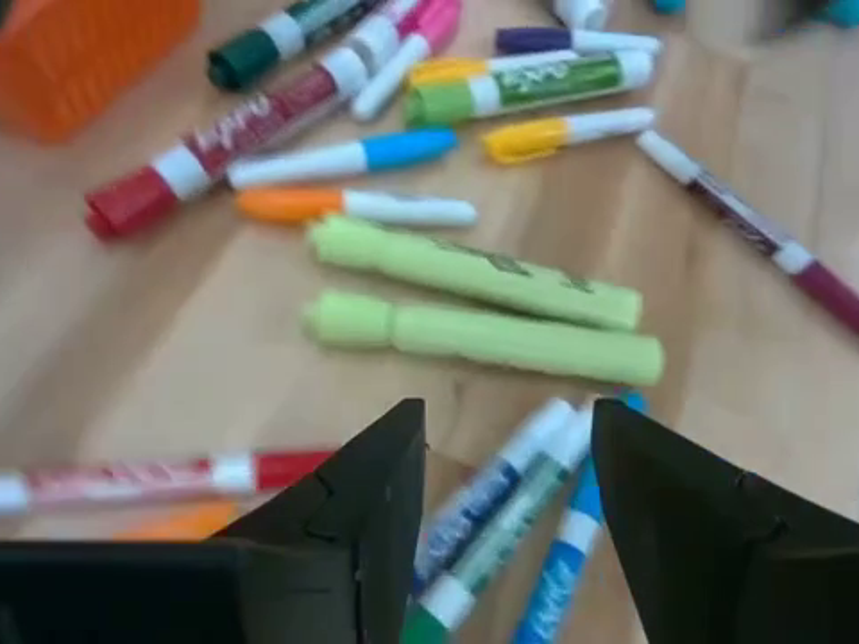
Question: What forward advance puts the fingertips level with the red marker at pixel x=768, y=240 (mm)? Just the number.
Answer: 147

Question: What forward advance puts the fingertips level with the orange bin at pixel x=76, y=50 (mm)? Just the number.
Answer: 113

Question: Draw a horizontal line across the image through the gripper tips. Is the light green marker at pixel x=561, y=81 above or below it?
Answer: above

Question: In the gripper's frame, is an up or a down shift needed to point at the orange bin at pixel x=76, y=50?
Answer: up

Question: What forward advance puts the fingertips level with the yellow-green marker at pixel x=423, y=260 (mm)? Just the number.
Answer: 100

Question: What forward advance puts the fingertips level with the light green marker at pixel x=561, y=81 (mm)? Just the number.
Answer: 179

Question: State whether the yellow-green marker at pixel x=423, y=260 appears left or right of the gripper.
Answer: left

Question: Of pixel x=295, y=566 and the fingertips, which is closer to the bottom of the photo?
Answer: pixel x=295, y=566

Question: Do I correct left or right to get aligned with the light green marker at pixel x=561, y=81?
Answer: right

